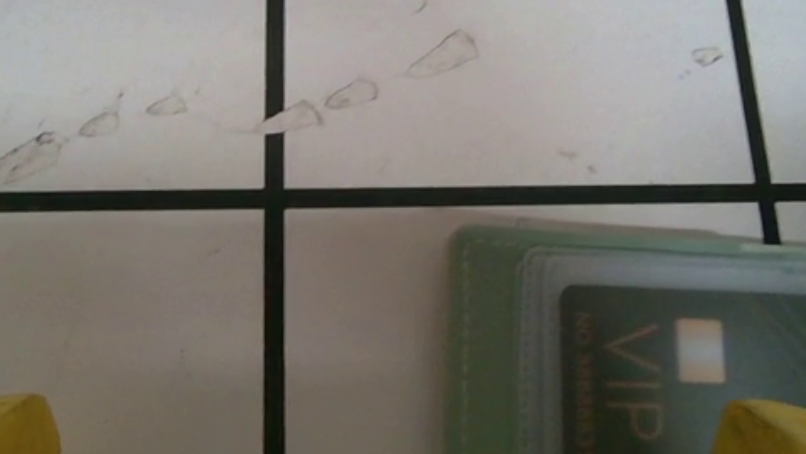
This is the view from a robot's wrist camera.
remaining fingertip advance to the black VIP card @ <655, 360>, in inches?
It's 0.9 in.
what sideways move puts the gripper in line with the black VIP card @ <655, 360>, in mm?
My estimate is 48 mm right.
